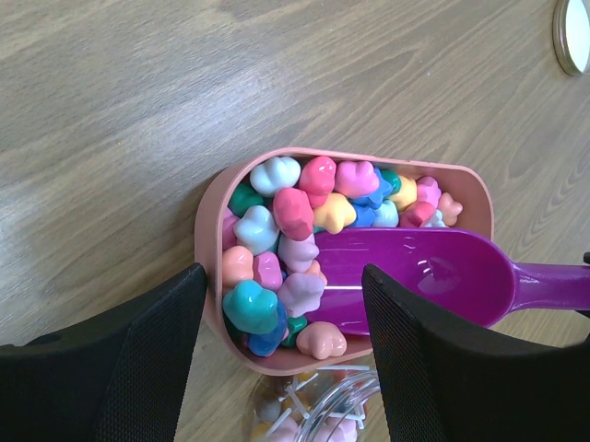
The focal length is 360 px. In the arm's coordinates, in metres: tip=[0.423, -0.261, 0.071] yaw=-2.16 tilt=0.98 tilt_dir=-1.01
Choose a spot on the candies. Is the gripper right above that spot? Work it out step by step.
Candies: pixel (295, 216)
Spot straight below the gripper: (269, 267)
Error right in the image ≈ 0.006 m
Error up in the image ≈ 0.022 m
Image right, in the arm's axes = (cos(yaw), sin(yaw)) = (cos(-2.16), sin(-2.16)) = (-0.556, -0.831)
Image up, in the arm's axes = (-sin(yaw), cos(yaw)) = (0.831, -0.556)
Move = error right × image right + error up × image up = 0.006 × (-0.556, -0.831) + 0.022 × (0.831, -0.556) = (0.015, -0.017) m
Goal = tip + move = (0.423, -0.261) + (0.015, -0.017) = (0.438, -0.278) m
Length of the move = √(0.015² + (-0.017)²) = 0.023 m
Lined up (within 0.02 m)? 0.023 ≥ 0.02, so no
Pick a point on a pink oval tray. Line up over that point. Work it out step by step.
Pink oval tray: pixel (207, 211)
Spot straight below the gripper: (269, 267)
Error right in the image ≈ -0.024 m
Error up in the image ≈ 0.025 m
Image right, in the arm's axes = (cos(yaw), sin(yaw)) = (cos(-2.16), sin(-2.16)) = (-0.556, -0.831)
Image up, in the arm's axes = (-sin(yaw), cos(yaw)) = (0.831, -0.556)
Move = error right × image right + error up × image up = -0.024 × (-0.556, -0.831) + 0.025 × (0.831, -0.556) = (0.034, 0.006) m
Goal = tip + move = (0.423, -0.261) + (0.034, 0.006) = (0.457, -0.255) m
Length of the move = √(0.034² + 0.006²) = 0.035 m
Already lined up (within 0.02 m)? 0.035 ≥ 0.02, so no
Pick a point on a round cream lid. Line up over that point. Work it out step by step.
Round cream lid: pixel (573, 36)
Spot straight below the gripper: (269, 267)
Error right in the image ≈ 0.348 m
Error up in the image ≈ 0.204 m
Image right, in the arm's axes = (cos(yaw), sin(yaw)) = (cos(-2.16), sin(-2.16)) = (-0.556, -0.831)
Image up, in the arm's axes = (-sin(yaw), cos(yaw)) = (0.831, -0.556)
Move = error right × image right + error up × image up = 0.348 × (-0.556, -0.831) + 0.204 × (0.831, -0.556) = (-0.024, -0.403) m
Goal = tip + move = (0.423, -0.261) + (-0.024, -0.403) = (0.399, -0.664) m
Length of the move = √((-0.024)² + (-0.403)²) = 0.404 m
Already lined up (within 0.02 m)? 0.404 ≥ 0.02, so no
